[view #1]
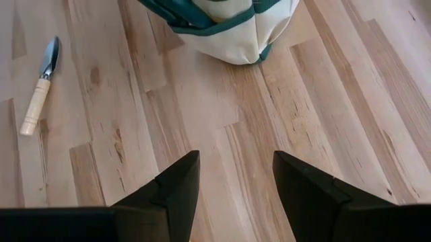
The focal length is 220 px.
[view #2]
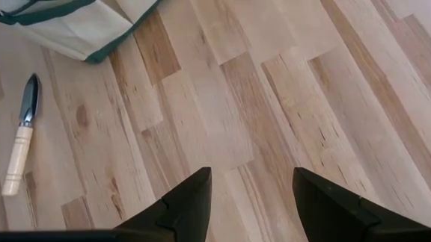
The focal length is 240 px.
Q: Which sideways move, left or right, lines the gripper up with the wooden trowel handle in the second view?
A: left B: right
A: A
